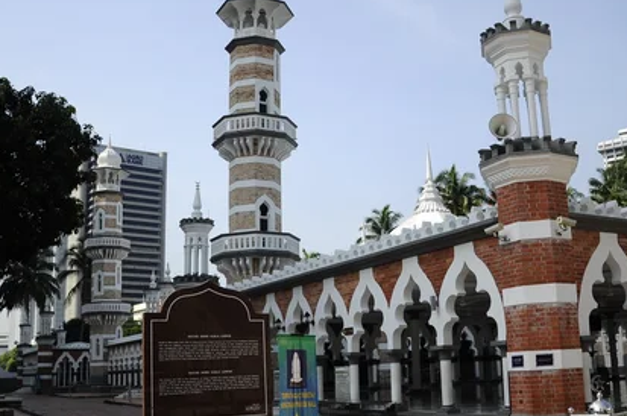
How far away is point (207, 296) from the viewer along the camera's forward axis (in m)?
7.00

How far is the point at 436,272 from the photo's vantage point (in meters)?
15.0

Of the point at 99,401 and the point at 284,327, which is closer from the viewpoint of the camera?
the point at 284,327

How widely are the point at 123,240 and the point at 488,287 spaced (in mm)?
50563

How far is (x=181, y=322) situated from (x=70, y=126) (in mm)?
12901

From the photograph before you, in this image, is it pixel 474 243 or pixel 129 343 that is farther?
pixel 129 343

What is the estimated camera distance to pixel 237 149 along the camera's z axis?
32422 mm

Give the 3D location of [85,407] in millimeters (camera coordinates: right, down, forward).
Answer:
(-11119, 9797, 34991)

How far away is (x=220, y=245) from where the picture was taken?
31.5 meters

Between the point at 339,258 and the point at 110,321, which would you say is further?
the point at 110,321

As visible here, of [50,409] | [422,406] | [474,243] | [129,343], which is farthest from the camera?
[129,343]

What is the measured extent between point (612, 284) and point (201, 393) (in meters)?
11.0

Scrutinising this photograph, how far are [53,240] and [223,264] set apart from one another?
1377 cm

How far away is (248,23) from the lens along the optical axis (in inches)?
1340

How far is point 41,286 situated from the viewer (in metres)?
58.8

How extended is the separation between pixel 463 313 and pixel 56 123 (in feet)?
39.4

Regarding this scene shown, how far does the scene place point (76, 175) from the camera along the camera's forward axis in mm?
18753

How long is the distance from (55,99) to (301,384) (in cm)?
1144

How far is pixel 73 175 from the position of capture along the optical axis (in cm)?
1845

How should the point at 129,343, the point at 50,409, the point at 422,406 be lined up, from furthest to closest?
the point at 129,343, the point at 50,409, the point at 422,406

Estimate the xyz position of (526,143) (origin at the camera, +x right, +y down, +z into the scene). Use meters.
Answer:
(3.96, -1.20, 12.81)

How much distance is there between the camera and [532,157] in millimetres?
12633

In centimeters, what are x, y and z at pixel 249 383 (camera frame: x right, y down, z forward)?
(-63, 175, 702)
